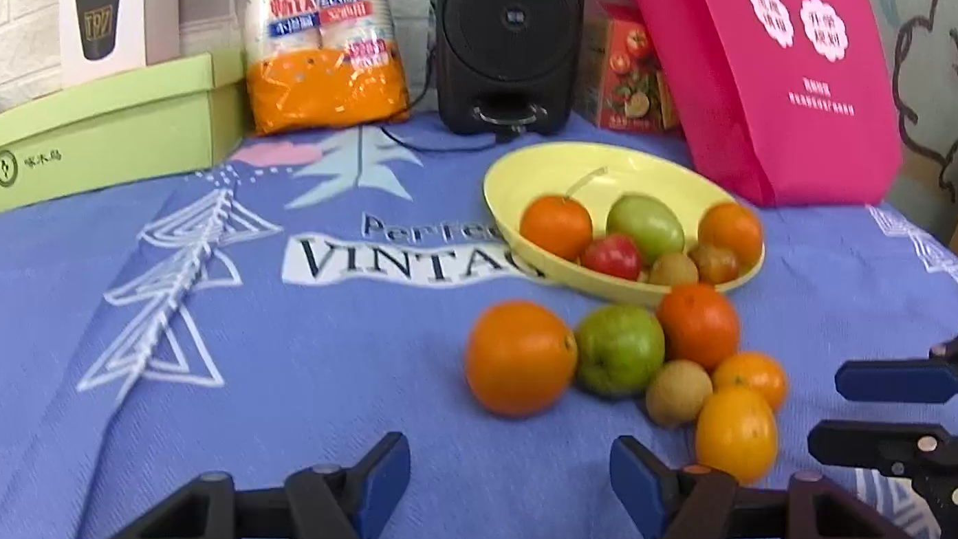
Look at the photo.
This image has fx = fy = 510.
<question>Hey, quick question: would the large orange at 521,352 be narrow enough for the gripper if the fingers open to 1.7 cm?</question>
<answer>no</answer>
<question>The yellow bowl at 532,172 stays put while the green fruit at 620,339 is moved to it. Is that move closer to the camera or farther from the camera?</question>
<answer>farther</answer>
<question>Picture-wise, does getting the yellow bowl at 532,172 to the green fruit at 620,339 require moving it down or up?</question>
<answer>down</answer>
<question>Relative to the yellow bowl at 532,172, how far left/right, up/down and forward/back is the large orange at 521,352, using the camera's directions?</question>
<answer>left by 1.4 cm; down by 11.7 cm; back by 17.9 cm</answer>
